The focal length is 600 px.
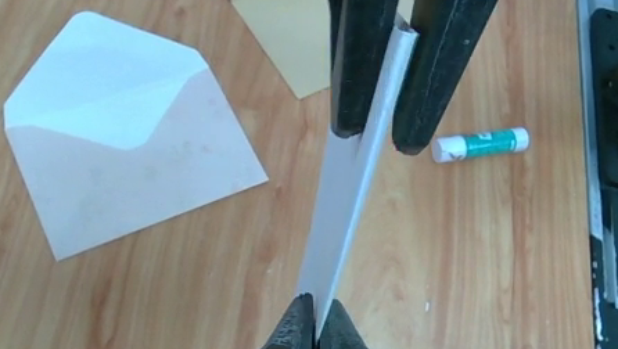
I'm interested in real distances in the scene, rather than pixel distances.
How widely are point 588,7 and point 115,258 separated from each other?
1.697 feet

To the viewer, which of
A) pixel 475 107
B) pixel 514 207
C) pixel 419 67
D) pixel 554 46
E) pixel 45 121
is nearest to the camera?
pixel 419 67

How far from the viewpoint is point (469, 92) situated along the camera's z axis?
540 mm

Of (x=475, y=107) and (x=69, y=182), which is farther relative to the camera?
(x=475, y=107)

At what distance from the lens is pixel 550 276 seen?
0.469m

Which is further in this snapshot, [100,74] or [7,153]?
[100,74]

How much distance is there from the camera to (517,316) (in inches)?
17.60

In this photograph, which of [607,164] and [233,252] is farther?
[607,164]

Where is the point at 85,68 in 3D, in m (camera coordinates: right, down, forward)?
(-0.169, -0.079, 0.466)

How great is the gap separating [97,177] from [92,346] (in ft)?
0.403

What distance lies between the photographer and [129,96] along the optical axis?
1.530 ft

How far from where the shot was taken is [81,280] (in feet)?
1.323

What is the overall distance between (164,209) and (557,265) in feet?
1.023

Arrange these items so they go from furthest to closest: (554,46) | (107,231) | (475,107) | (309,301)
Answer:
1. (554,46)
2. (475,107)
3. (107,231)
4. (309,301)

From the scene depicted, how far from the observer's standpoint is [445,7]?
0.107m

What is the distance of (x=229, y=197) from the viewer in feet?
1.481

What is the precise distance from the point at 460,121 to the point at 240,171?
0.650 ft

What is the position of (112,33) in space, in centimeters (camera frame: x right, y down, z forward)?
(-15.1, -10.7, 47.7)

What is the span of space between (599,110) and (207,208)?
1.205 feet

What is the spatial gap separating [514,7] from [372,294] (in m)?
0.337

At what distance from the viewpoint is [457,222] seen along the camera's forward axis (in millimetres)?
477

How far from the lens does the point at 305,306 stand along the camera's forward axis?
0.431ft

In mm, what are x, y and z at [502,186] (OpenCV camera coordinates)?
(162, 11, 499)
